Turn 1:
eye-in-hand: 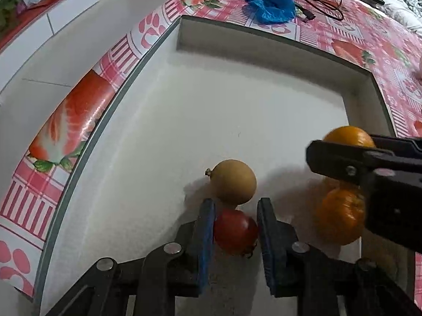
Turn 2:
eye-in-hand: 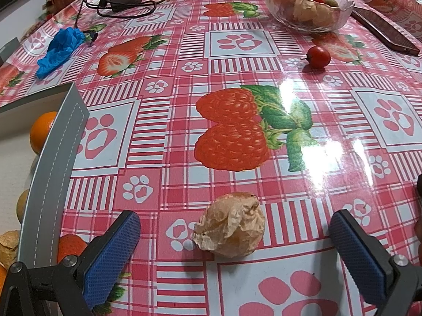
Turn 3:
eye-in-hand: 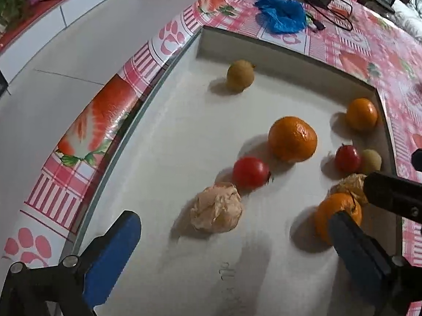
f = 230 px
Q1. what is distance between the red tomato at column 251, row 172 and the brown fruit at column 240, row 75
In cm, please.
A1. Around 9.6cm.

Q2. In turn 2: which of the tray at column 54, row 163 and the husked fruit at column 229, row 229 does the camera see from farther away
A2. The tray.

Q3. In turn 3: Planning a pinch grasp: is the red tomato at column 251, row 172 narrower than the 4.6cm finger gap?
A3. Yes.

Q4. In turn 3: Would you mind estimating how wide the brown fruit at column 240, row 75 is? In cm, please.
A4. Around 2.7cm.

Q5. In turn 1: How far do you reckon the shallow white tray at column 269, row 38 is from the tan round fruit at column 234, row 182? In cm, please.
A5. Around 15.0cm.

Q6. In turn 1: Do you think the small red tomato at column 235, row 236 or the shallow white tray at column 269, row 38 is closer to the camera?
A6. The small red tomato.

